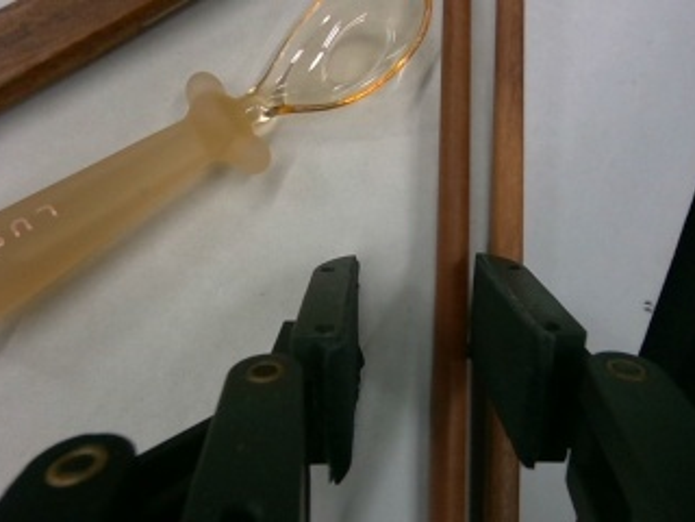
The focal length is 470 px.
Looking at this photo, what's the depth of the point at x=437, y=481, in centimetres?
About 10.8 cm
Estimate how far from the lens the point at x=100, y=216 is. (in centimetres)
About 10.3 cm
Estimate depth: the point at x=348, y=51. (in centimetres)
About 12.1 cm
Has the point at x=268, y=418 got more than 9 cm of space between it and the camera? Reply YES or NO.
NO
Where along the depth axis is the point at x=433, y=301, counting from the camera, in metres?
About 0.116 m
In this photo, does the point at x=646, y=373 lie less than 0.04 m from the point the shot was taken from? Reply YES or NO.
NO
